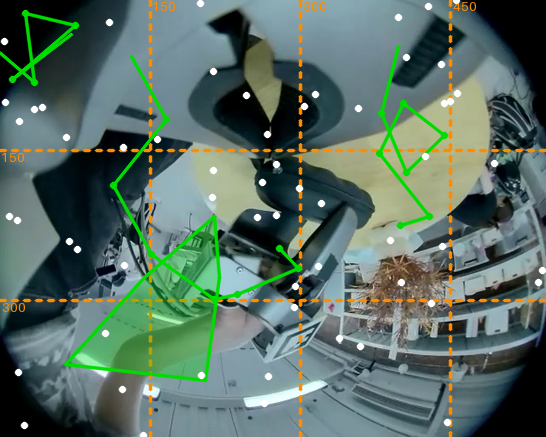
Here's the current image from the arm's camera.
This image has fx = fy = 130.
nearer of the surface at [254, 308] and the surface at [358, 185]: The surface at [254, 308].
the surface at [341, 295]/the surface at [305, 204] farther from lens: The surface at [341, 295].
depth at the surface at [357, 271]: 189.8 cm.
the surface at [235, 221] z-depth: 15.5 cm.
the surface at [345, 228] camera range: 12.3 cm.
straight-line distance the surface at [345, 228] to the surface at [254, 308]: 11.9 cm.
